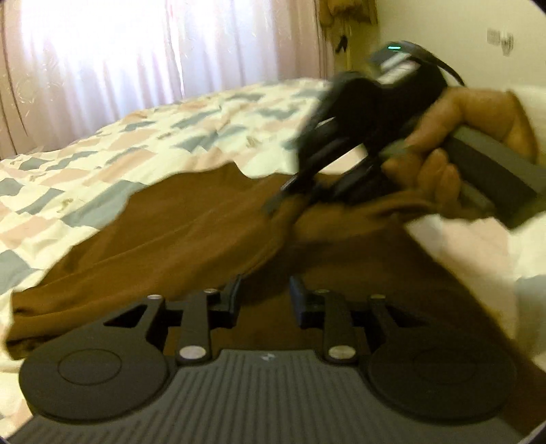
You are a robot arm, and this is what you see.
How far is the brown sweater at (191, 232) from me, looking through this camera (centimetres)?
=> 26.9 centimeters or so.
Distance of the bed at (102, 150) relative to the checked quilt at (212, 137) (centimetres)?
=> approx 38.7 centimeters
what is distance of the bed at (102, 150) to the camera
In centimetres, please.
=> Depth: 62.6 centimeters.
which is deeper the checked quilt at (212, 137) or the surface at (248, 38)
=> The surface at (248, 38), it's more distant.
